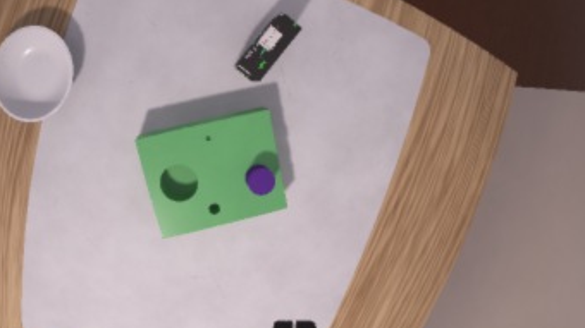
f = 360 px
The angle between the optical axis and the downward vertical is 21°.
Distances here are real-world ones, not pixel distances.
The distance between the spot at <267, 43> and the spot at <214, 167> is 5.3 inches.
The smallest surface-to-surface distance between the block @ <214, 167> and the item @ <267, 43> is 1.2 inches.
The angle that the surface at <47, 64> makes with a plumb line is 88°.
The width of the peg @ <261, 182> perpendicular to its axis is 1.1 inches.
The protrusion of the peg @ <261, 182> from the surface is 0.8 inches.
